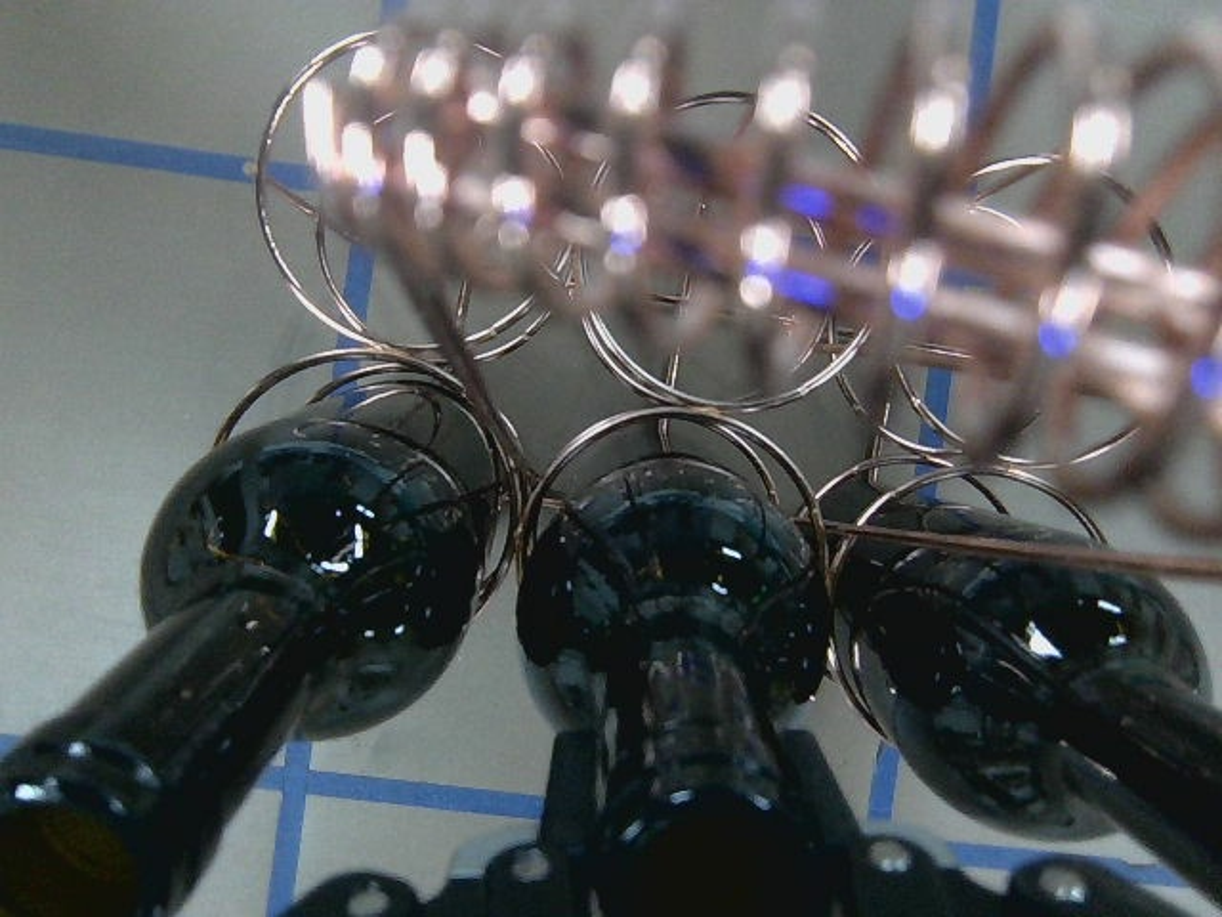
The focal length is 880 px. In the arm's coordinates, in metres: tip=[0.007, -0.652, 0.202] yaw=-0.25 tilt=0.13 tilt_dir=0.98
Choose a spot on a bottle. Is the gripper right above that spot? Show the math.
Bottle: at (673, 602)
Where the gripper would land: (682, 784)
Offset right in the image ≈ 0.000 m
Offset up in the image ≈ 0.031 m
Image right, in the arm's axes = (cos(yaw), sin(yaw)) = (cos(-0.25), sin(-0.25)) = (0.969, -0.247)
Image up, in the arm's axes = (-sin(yaw), cos(yaw)) = (0.247, 0.969)
Move = offset right · image right + offset up · image up = 0.000 · (0.969, -0.247) + 0.031 · (0.247, 0.969) = (0.008, 0.030) m
Goal = tip + move = (0.007, -0.652) + (0.008, 0.030) = (0.015, -0.622) m
Distance to move = √(0.008² + 0.030²) = 0.031 m
Lined up (within 0.02 m)? 0.031 ≥ 0.02, so no
